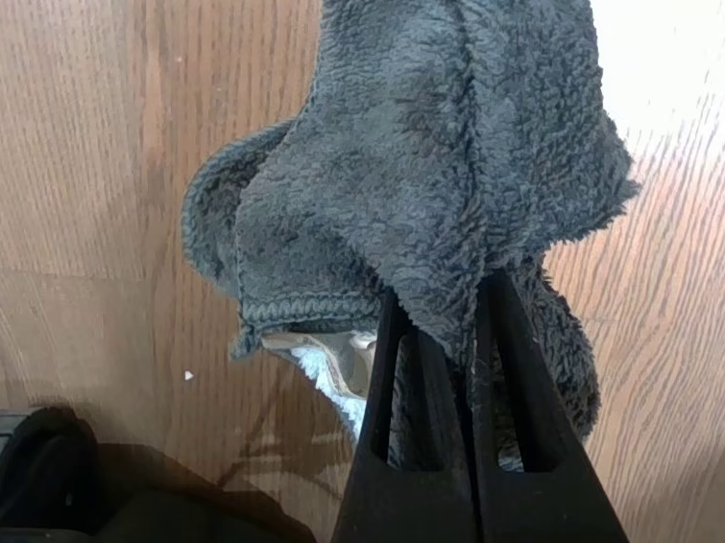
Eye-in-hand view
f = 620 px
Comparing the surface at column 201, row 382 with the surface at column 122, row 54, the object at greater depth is the surface at column 201, row 382.
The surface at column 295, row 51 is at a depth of 426mm.
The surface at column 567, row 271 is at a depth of 458mm.
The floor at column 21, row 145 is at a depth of 471mm.
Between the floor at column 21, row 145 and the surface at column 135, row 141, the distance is 86mm.
